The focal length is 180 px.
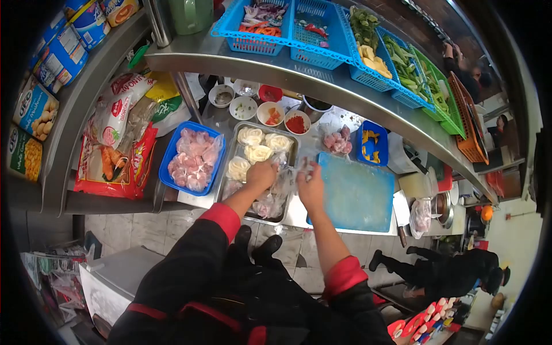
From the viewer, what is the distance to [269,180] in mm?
536

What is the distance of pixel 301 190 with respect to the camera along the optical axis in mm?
495

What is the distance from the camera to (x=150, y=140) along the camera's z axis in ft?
1.444

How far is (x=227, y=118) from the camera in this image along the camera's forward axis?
68.4 cm

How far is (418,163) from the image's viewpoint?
599 mm

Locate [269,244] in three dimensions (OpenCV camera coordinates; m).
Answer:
(-0.066, 0.556, 1.315)

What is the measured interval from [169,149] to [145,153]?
90 mm

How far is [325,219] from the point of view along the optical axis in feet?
1.437

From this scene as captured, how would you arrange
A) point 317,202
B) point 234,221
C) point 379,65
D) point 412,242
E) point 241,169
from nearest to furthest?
point 379,65, point 234,221, point 317,202, point 241,169, point 412,242

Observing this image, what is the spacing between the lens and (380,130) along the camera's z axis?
29.94 inches

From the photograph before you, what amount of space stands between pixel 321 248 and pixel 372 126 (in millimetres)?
650

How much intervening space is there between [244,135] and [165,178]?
1.064 feet

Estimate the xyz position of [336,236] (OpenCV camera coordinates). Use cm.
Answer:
(15.0, 16.4, 41.9)

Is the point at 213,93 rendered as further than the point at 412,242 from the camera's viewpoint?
No

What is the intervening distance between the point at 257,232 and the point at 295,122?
103.9 cm

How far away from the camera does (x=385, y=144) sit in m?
0.754

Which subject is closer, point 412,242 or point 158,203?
point 158,203

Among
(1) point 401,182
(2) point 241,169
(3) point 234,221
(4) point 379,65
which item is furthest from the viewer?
(1) point 401,182

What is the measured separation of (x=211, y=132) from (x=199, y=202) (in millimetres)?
271

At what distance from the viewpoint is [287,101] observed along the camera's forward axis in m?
0.751

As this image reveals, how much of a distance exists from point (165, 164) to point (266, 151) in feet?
1.181

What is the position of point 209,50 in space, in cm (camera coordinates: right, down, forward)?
(-11.6, -20.8, 23.1)

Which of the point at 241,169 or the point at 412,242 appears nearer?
the point at 241,169
